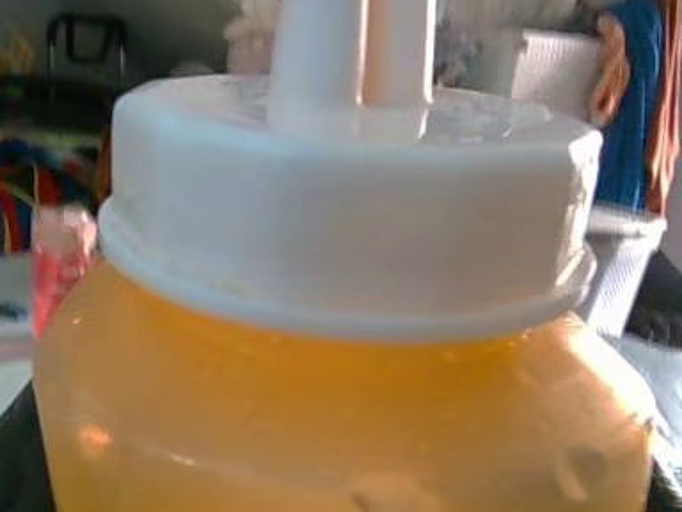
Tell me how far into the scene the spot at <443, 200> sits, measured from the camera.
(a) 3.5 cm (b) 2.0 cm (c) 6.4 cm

c

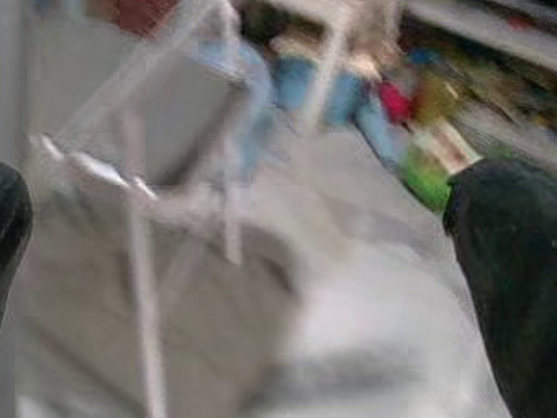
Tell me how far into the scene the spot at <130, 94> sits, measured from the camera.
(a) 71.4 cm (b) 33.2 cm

a

